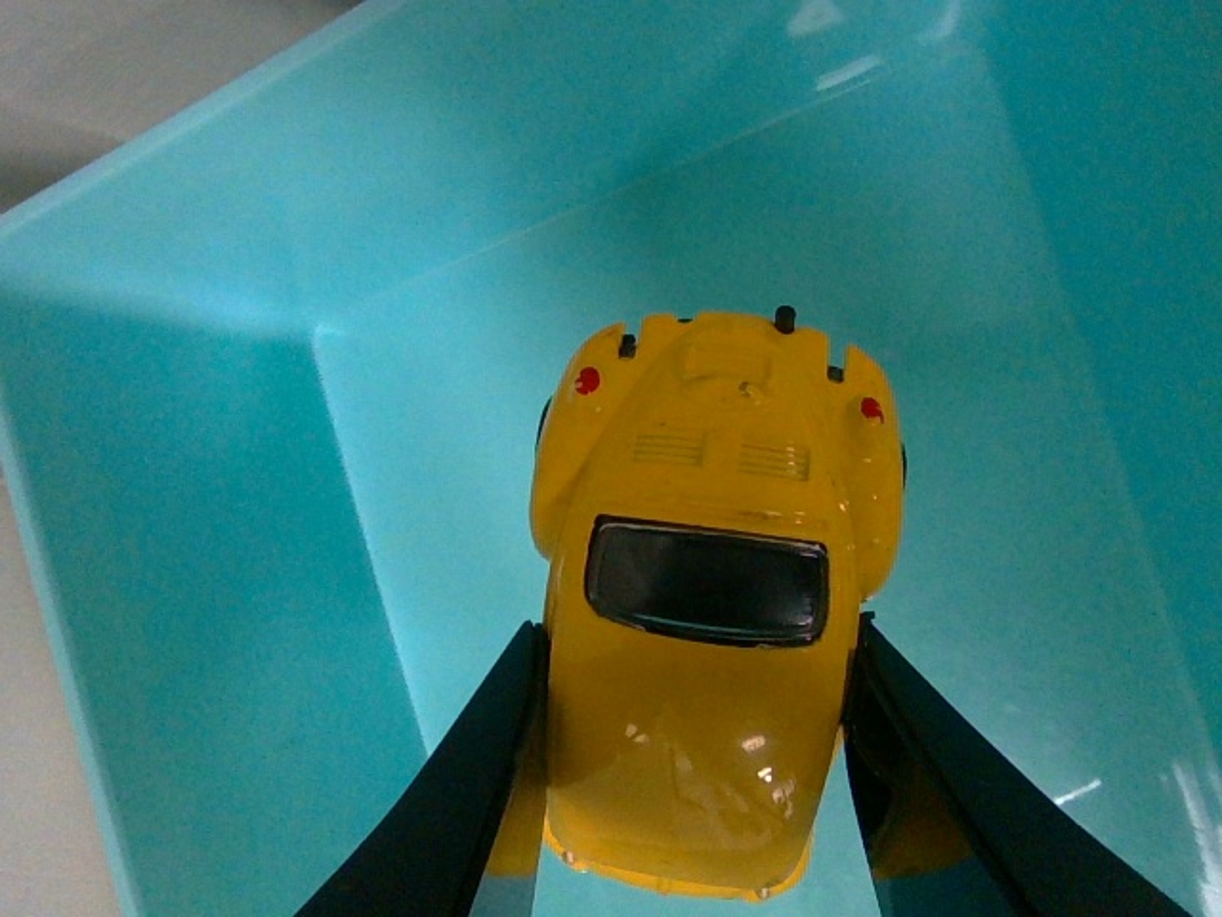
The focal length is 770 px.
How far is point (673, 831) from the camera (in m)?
0.087
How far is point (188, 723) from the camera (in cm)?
18.1
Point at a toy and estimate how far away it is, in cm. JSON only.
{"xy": [711, 595], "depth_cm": 8.1}
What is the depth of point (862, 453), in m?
0.089
